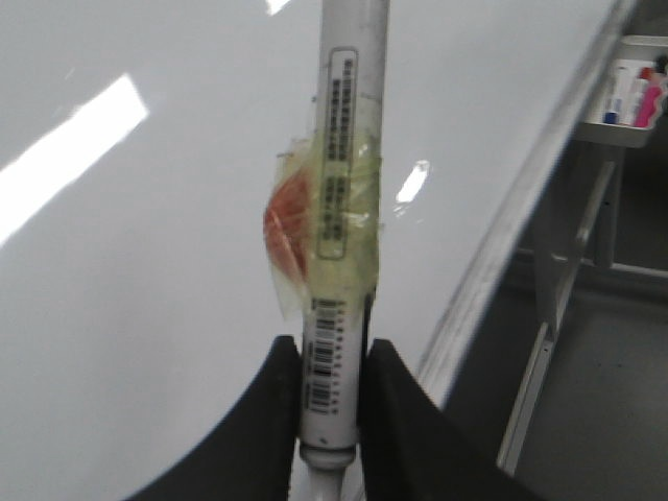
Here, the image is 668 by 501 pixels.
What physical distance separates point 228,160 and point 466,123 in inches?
6.37

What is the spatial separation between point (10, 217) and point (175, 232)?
0.216ft

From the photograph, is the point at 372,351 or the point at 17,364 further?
the point at 17,364

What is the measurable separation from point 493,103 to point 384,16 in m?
0.266

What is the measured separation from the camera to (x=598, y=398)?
108.0 centimetres

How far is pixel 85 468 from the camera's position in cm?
19.3

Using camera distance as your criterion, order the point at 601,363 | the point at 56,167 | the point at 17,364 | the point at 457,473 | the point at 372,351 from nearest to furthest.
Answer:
the point at 457,473, the point at 372,351, the point at 17,364, the point at 56,167, the point at 601,363

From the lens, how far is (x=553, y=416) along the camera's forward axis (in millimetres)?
1072

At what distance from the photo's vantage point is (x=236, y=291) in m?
0.238

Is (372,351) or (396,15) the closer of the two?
(372,351)

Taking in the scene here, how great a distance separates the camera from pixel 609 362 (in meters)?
1.126

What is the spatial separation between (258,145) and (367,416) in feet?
0.653

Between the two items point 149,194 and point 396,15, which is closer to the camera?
point 149,194

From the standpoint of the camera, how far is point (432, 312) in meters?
0.269

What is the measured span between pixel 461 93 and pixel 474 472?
0.312 meters

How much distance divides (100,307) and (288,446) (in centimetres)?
16.6

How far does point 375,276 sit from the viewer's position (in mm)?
112

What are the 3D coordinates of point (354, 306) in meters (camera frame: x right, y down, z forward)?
(0.004, 0.016, 0.108)

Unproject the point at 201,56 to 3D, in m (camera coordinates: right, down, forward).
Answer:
(-0.072, -0.094, 0.282)

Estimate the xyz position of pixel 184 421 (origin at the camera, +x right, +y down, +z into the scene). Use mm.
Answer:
(-61, 78, 210)

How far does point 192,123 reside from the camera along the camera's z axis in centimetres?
26.5

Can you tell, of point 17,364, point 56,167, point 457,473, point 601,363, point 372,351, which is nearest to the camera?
point 457,473

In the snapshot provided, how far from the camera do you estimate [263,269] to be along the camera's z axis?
0.812 ft
